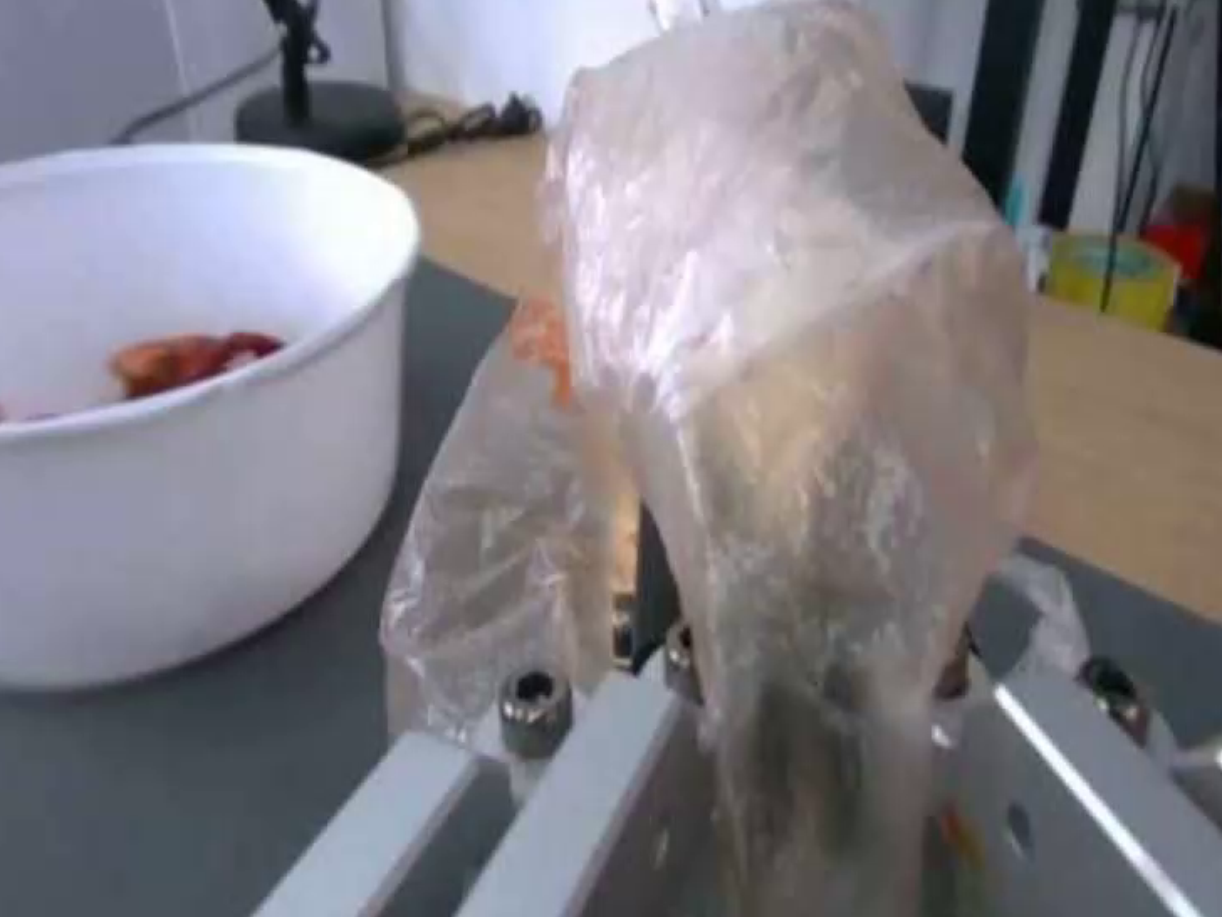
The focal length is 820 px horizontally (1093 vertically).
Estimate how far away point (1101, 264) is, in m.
0.869
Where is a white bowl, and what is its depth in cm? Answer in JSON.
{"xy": [99, 543], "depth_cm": 27.1}
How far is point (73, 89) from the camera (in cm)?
93.3
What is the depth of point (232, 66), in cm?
101.4
